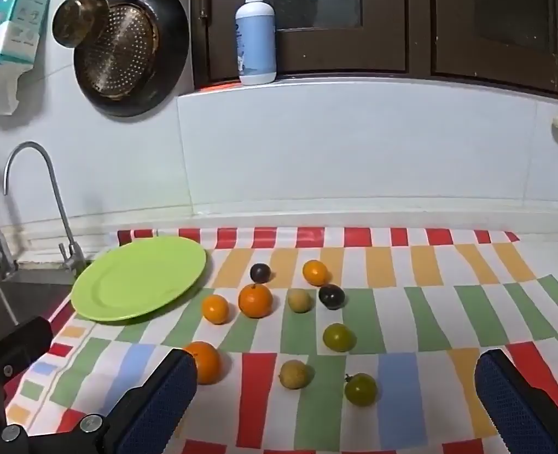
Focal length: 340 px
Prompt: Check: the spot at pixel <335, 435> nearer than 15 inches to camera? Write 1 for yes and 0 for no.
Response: 1

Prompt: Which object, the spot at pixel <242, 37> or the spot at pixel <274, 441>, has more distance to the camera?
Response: the spot at pixel <242, 37>

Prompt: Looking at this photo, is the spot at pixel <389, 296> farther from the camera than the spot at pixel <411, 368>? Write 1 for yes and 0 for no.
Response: 1

